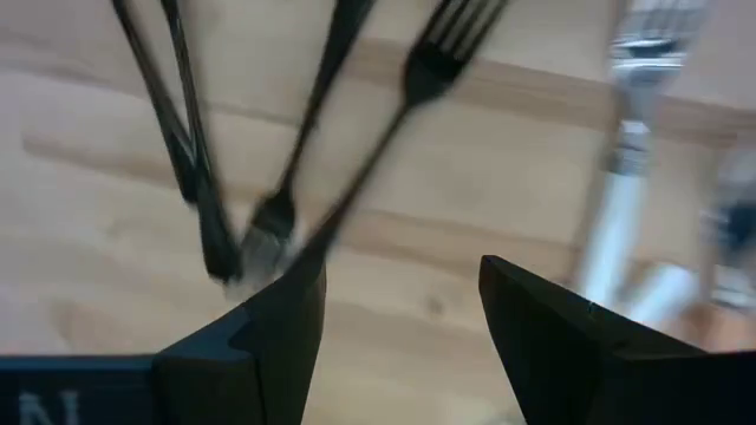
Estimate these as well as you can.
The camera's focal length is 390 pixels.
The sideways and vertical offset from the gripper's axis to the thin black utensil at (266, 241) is 69 millimetres to the left and 32 millimetres down.
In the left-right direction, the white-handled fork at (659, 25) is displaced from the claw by 100 millimetres to the right.
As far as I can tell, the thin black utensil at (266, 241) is 205 millimetres from the camera.
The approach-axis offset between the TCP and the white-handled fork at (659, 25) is 69 millimetres.
